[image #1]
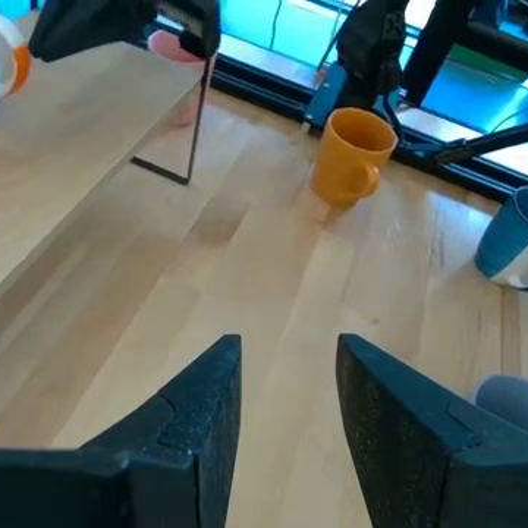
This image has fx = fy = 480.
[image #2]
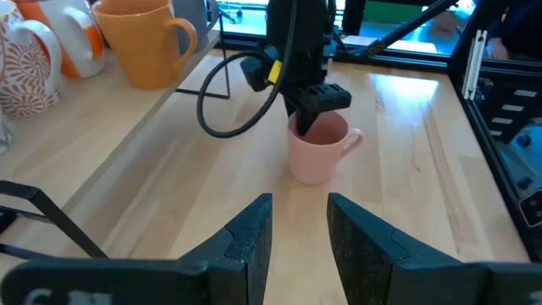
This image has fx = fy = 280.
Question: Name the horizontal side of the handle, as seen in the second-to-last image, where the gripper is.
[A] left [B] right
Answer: [B]

